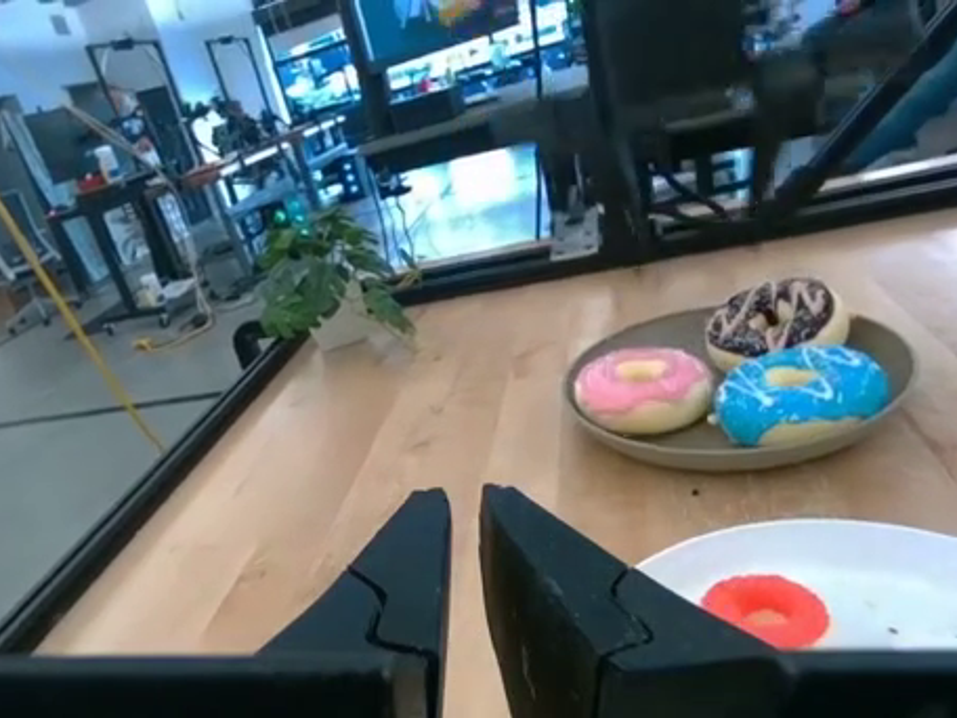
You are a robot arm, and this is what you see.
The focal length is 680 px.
If a box is put right beside the tiny brown donut at x=788, y=313 on its left-hand side in the picture, is it horizontally closer to the tiny cream donut at x=643, y=387 than the tiny brown donut at x=788, y=313 is? -> yes
If the photo were rotated 180 degrees, which side would the grey plate at x=697, y=450 end up on, right or left? -> left
